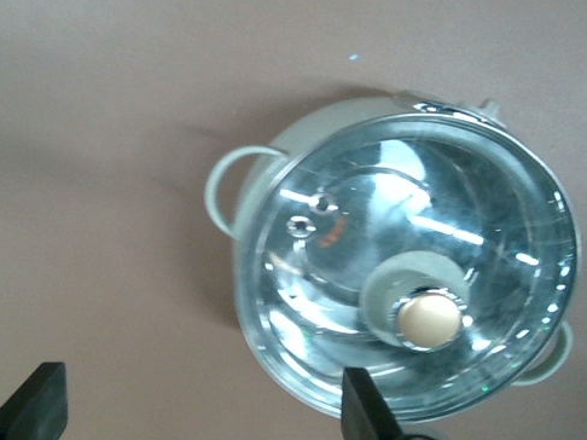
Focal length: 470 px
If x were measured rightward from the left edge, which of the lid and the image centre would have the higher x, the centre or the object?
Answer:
The object.
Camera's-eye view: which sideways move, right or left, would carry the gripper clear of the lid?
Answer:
Left.
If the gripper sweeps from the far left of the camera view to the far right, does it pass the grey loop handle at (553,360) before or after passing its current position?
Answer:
After.
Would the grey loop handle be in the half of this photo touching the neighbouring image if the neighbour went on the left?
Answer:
No.
